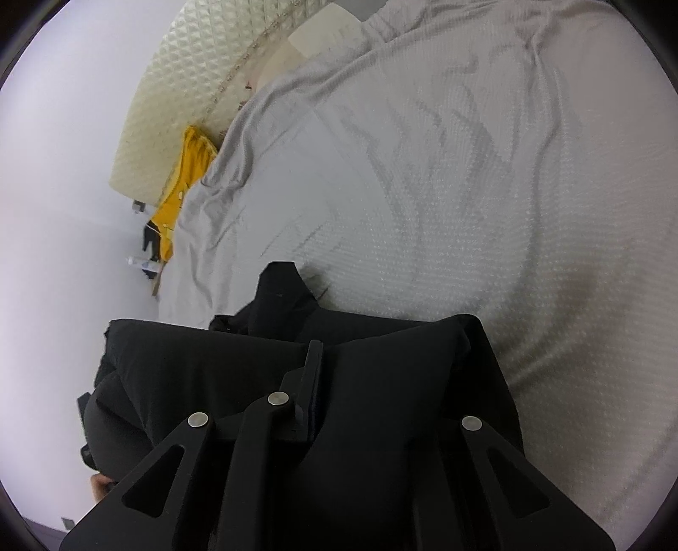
Q: Say the depth of the point at 301,216. In centimetres, please.
A: 36.7 centimeters
Q: What is the distance between the point at 489,286 and the point at 535,330, measured point to point in centimetres?
A: 4.9 centimeters
Q: Tell me the distance between the camera and the point at 489,286. In centimetres, please.
A: 16.8 centimeters
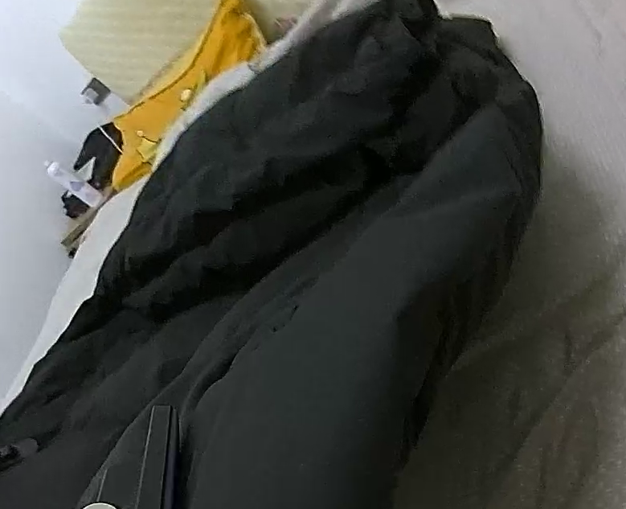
Q: Say the depth of the point at 557,366. In centimetres, please.
A: 22.6 centimeters
Q: What is the distance between the point at 50,50 and the point at 201,82, measured point to point in centimetres?
A: 81.6 centimeters
Q: Tell me the distance between the camera and the point at 119,21. In centimetres, please.
A: 131.7 centimeters
